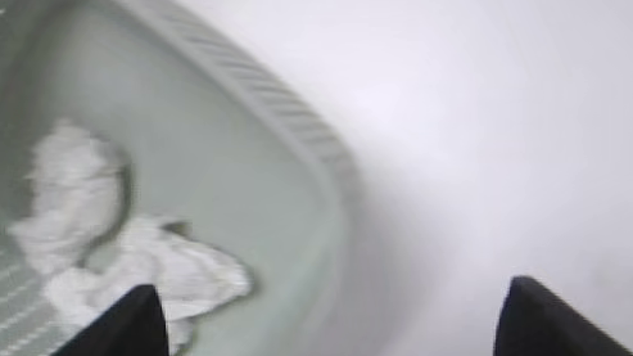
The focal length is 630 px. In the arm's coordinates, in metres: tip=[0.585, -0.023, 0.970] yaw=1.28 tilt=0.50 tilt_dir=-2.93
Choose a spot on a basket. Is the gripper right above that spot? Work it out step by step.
Basket: at (52, 35)
Going straight down, the gripper lands at: (424, 255)
Offset right in the image ≈ -0.183 m
Offset up in the image ≈ 0.111 m
Image right, in the arm's axes = (cos(yaw), sin(yaw)) = (cos(1.28), sin(1.28)) = (0.287, 0.958)
Image up, in the arm's axes = (-sin(yaw), cos(yaw)) = (-0.958, 0.287)
Move = offset right * image right + offset up * image up = -0.183 * (0.287, 0.958) + 0.111 * (-0.958, 0.287) = (-0.159, -0.143) m
Target = tip + move = (0.585, -0.023) + (-0.159, -0.143) = (0.426, -0.166) m
Distance to move = sqrt((-0.159)^2 + (-0.143)^2) = 0.214 m
Lined up (within 0.02 m)? 0.214 >= 0.02, so no
